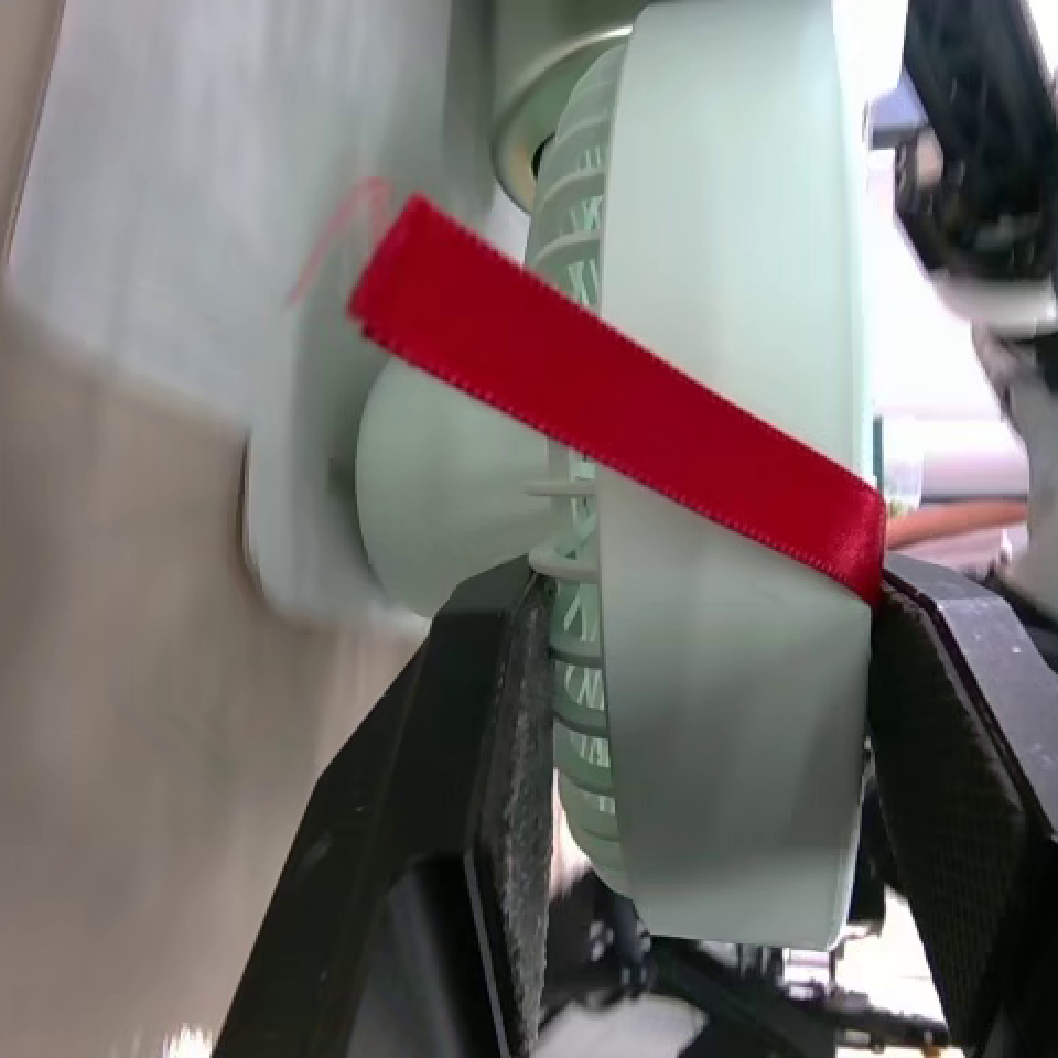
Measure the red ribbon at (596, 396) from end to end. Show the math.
True span ≈ 5.0 cm
Endpoints: (376, 256), (881, 578)
Span in the image = √((881 - 376)² + (578 - 256)²) = 599 px
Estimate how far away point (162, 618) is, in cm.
10.1
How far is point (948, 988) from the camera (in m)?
0.069
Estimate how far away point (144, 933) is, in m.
0.099
